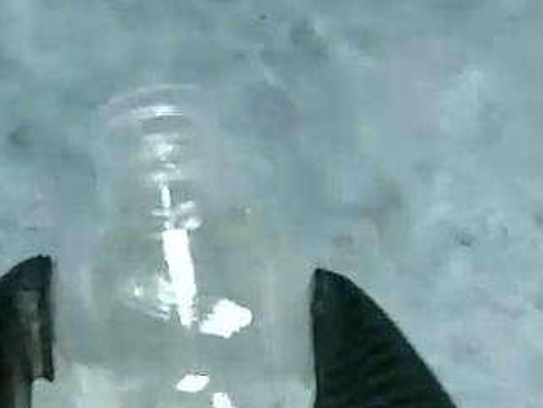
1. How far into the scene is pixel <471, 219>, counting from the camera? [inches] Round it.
about 5 in
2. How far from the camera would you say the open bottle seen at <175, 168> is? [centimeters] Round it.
about 13 cm
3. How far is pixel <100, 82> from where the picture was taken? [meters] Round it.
about 0.12 m
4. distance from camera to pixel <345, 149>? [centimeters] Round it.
about 13 cm
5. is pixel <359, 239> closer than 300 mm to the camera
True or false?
true
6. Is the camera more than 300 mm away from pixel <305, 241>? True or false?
false
